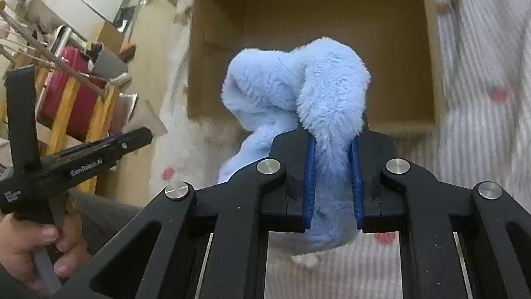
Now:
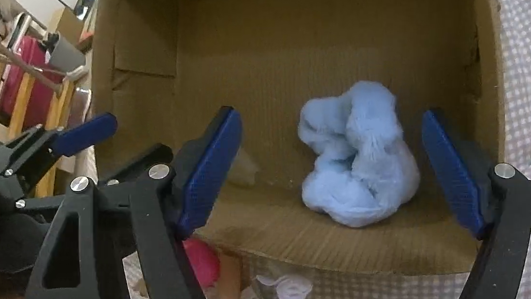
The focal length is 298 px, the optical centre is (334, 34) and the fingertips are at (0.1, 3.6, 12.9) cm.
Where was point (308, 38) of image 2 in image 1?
[333, 20]
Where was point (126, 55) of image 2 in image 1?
[212, 34]
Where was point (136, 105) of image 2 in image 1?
[216, 68]
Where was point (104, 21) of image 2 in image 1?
[198, 12]
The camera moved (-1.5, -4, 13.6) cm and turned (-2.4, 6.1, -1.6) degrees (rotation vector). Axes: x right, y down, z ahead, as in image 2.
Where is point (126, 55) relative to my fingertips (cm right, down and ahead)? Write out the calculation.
Same point in image 1: (212, 34)
Lens distortion: too large to triangulate
Depth: about 22.3 cm
Right of the camera: about -18.9 cm
Down from the camera: about 1.9 cm
Offset = (right, down, depth) - fingertips = (-18.9, 1.9, 22.3) - (0.1, 3.6, 12.9) = (-19.0, -1.7, 9.4) cm
Would closing now pinch that exact spot? no
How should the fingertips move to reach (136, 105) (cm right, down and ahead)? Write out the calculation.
Same point in image 1: (216, 68)
Lens distortion: too large to triangulate
Depth: about 22.8 cm
Right of the camera: about -18.5 cm
Down from the camera: about 6.6 cm
Offset = (right, down, depth) - fingertips = (-18.5, 6.6, 22.8) - (0.1, 3.6, 12.9) = (-18.6, 3.0, 9.9) cm
Would closing now pinch that exact spot? no
